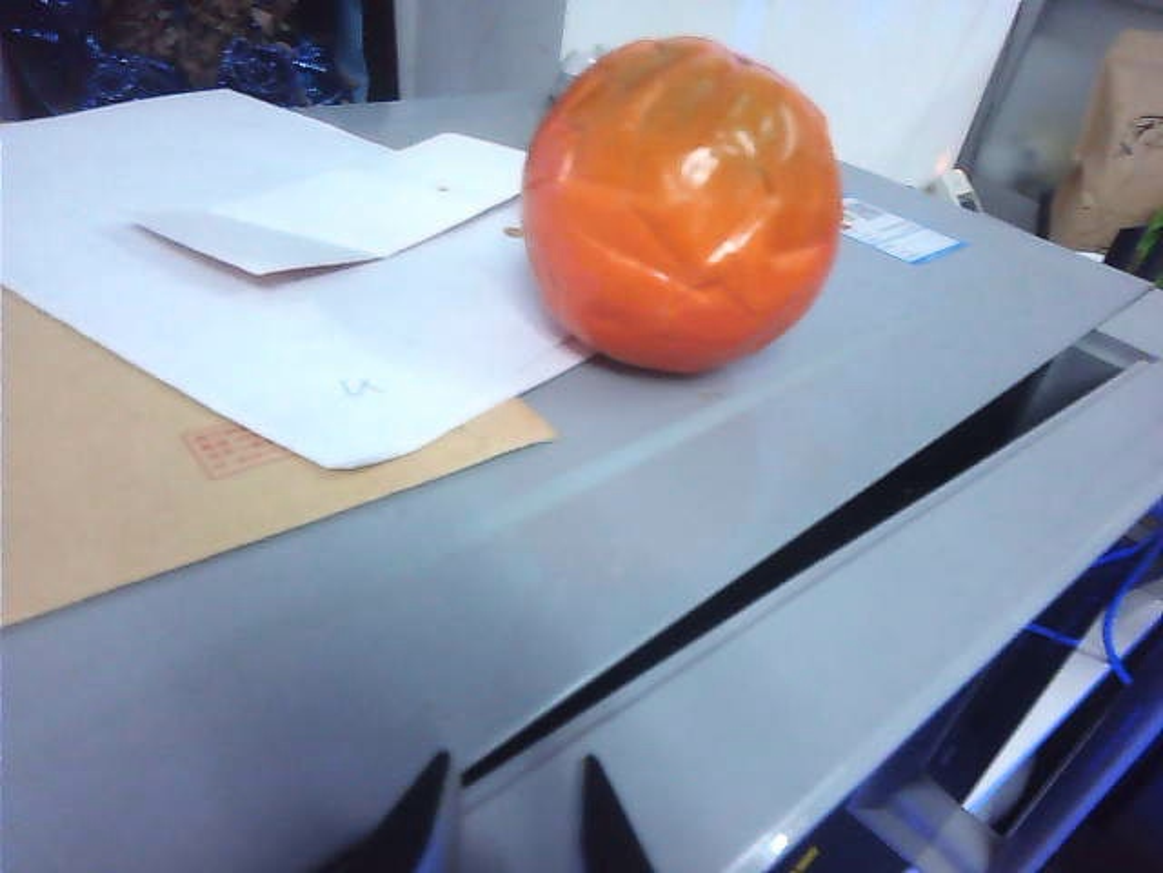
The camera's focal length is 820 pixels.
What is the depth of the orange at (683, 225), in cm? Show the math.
True size ≈ 7.3 cm
Endpoints: (683, 37), (683, 373)
Size in the image = 373 - 37 = 336 px
Depth = focal length × true size / size in the image = 820 × 7.3 / 336 = 17.8 cm
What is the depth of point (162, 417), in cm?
16.2
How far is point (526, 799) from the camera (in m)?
0.111
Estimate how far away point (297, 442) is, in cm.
16.1
